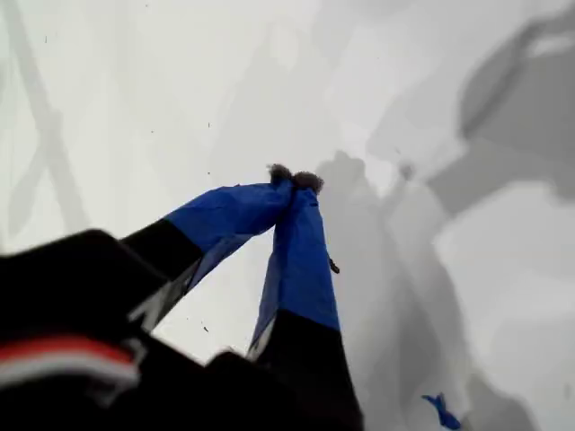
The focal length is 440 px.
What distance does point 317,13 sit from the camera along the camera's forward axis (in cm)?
17.9

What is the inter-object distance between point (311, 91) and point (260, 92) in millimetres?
28

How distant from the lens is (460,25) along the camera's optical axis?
148 millimetres

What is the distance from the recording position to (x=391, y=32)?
163mm

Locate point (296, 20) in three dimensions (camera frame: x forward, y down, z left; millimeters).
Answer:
(186, -82, -5)

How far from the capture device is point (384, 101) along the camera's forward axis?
0.17m

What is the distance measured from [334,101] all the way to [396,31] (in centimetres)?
3.4

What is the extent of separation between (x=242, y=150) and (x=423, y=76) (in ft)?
0.30

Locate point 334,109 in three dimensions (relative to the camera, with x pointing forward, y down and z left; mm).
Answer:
(180, -44, -20)

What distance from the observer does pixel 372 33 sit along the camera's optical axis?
0.17 metres

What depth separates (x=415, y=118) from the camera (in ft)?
0.53

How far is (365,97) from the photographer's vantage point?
17.2 centimetres

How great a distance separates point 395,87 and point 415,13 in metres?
0.03

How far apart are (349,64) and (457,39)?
1.60 inches

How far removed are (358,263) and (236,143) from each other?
0.08 m

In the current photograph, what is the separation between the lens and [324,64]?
0.591 feet

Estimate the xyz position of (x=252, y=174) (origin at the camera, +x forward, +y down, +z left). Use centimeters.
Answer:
(20.8, -2.0, 1.5)

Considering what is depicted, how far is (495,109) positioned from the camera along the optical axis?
145 millimetres
